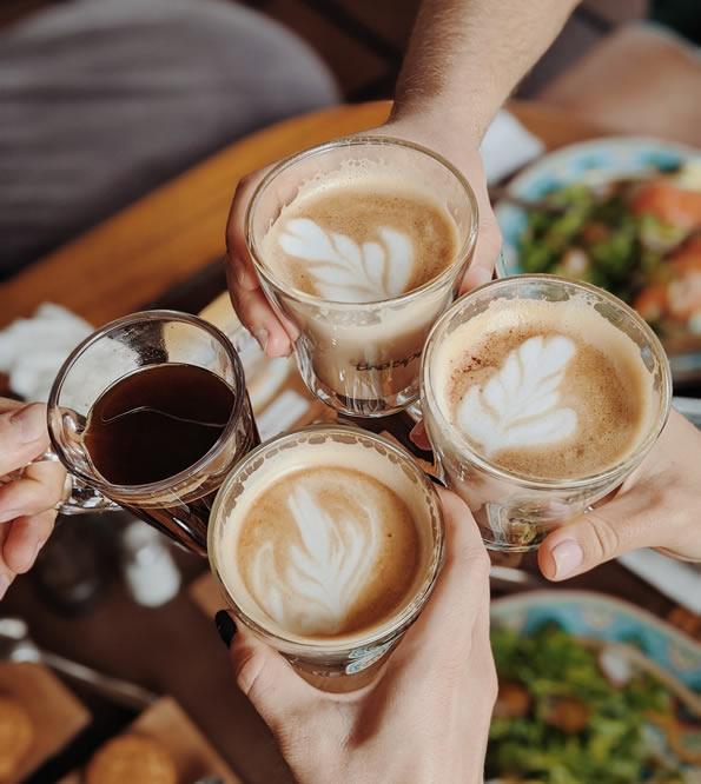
- Under 98 centimetres from the camera, the glass coffee cup at 363,264?
a: Yes b: No
- a
- What is the Euclidean distance between the glass cup rim at 514,474 and the glass coffee cup at 363,264?
a: 5.9 centimetres b: 11.0 centimetres
- b
- How far does the camera sit from the glass cup rim at 514,474?
a: 30.5 centimetres b: 62.4 centimetres c: 43.6 centimetres
- c
- Camera-to-spot at 193,392 range?
a: 83.8 centimetres b: 49.2 centimetres
- b
- What's the spatial distance between the spot at 498,309 and the spot at 193,392?
a: 12.2 centimetres b: 7.9 centimetres
- a
